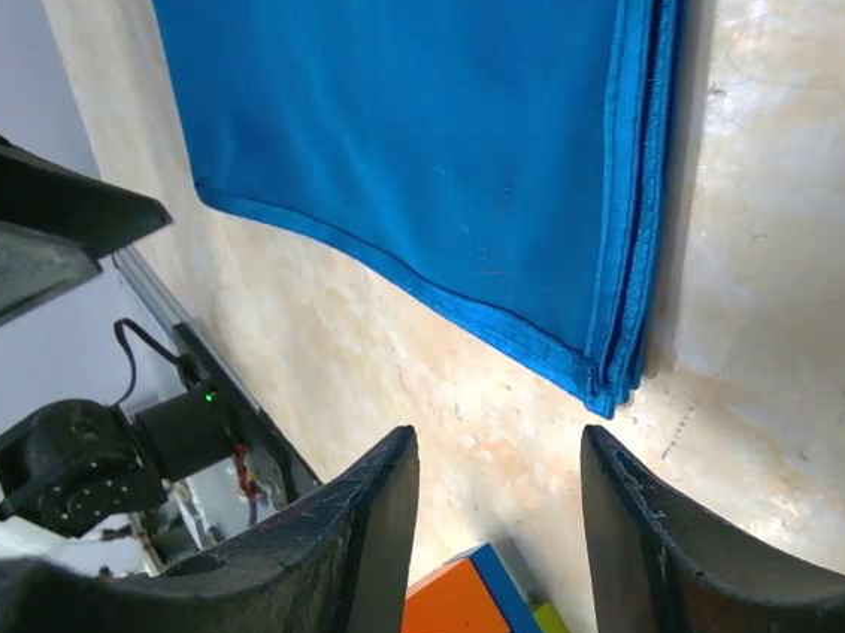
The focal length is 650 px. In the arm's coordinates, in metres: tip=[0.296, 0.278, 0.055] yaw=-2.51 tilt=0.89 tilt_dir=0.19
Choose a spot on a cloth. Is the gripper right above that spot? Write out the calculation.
Cloth: at (426, 120)
Spot straight below the gripper: (595, 384)
Offset right in the image ≈ -0.071 m
Offset up in the image ≈ 0.056 m
Image right, in the arm's axes = (cos(yaw), sin(yaw)) = (cos(-2.51), sin(-2.51)) = (-0.807, -0.590)
Image up, in the arm's axes = (-sin(yaw), cos(yaw)) = (0.590, -0.807)
Move = offset right · image right + offset up · image up = -0.071 · (-0.807, -0.590) + 0.056 · (0.590, -0.807) = (0.090, -0.003) m
New position = tip + move = (0.296, 0.278) + (0.090, -0.003) = (0.386, 0.275) m
Distance to move = √(0.090² + (-0.003)²) = 0.090 m
Lined up (within 0.02 m)? 0.090 ≥ 0.02, so no
